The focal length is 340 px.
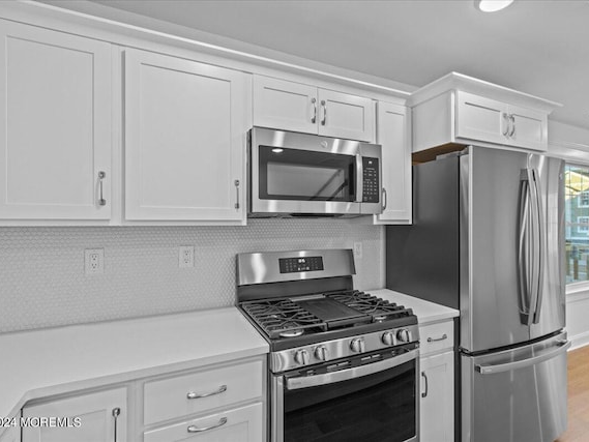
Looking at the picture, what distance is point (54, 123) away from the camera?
4.80 feet

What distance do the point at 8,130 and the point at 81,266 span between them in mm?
705

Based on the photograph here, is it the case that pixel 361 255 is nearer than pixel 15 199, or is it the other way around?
pixel 15 199

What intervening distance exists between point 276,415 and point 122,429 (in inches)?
23.0

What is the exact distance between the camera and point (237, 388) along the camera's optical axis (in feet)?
4.73

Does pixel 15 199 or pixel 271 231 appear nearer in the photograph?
pixel 15 199

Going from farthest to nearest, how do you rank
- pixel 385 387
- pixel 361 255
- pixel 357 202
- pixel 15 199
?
pixel 361 255 > pixel 357 202 > pixel 385 387 > pixel 15 199

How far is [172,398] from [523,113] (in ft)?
8.78

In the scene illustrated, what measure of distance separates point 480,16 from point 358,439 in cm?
224

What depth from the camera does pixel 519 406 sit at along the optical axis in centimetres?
197

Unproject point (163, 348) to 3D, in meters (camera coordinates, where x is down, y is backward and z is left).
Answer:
(0.53, -1.46, 0.55)

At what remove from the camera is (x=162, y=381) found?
133cm

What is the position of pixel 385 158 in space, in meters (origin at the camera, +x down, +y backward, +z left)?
(-0.40, -2.20, -0.59)

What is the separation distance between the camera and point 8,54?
54.8 inches

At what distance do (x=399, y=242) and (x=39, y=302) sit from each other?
212cm

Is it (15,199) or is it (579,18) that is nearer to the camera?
(15,199)

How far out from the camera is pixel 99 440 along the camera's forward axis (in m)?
1.25

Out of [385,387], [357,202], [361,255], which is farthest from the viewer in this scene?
[361,255]

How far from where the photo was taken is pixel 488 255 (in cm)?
192

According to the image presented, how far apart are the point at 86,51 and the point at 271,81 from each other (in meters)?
0.84

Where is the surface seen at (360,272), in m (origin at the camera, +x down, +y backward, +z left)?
(0.38, -2.52, -0.49)

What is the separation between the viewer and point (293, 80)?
192 centimetres

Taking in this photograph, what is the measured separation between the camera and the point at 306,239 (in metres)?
2.35
